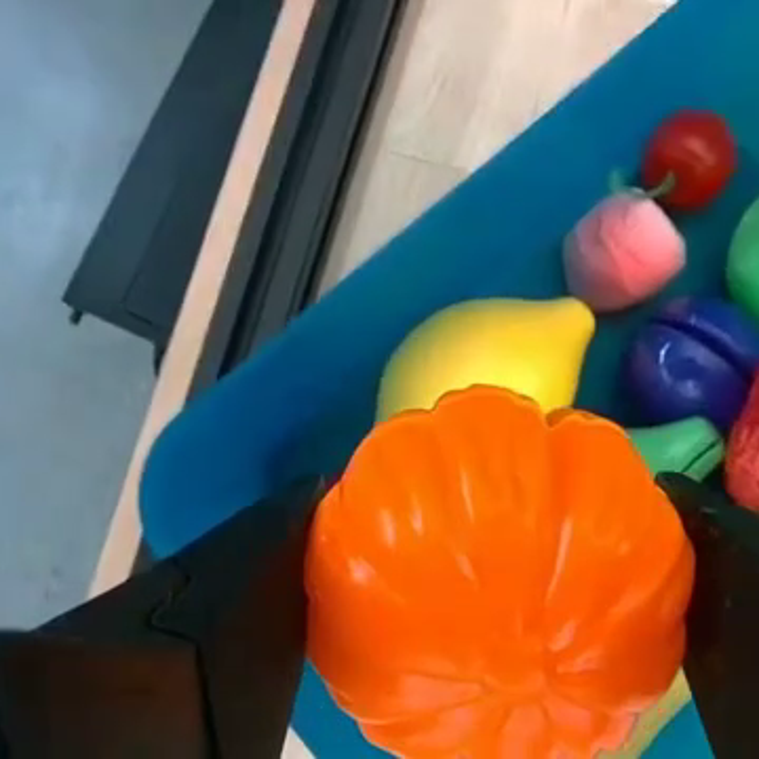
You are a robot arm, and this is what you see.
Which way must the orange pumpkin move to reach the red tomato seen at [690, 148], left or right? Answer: right
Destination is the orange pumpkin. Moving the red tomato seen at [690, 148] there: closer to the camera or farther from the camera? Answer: closer
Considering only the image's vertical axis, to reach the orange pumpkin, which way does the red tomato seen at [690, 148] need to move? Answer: down
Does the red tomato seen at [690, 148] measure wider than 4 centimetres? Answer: no
